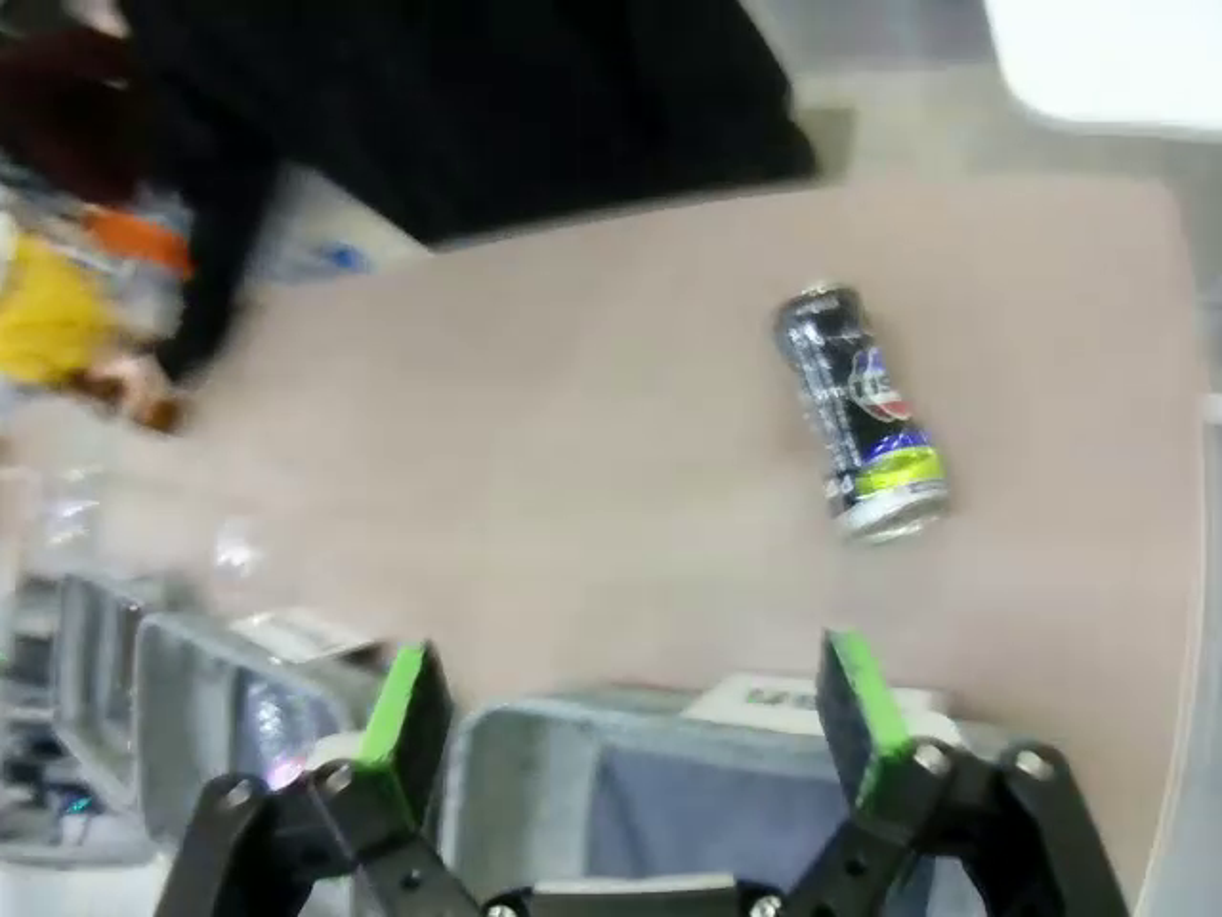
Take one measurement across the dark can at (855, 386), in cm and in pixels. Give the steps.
True span ≈ 13.8 cm
Opposite edges: (823, 285), (903, 535)
Span in pixels = √((903 − 823)² + (535 − 285)²) = 262 px
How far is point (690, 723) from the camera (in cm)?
28.7
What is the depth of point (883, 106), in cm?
134.7
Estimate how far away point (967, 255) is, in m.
0.361
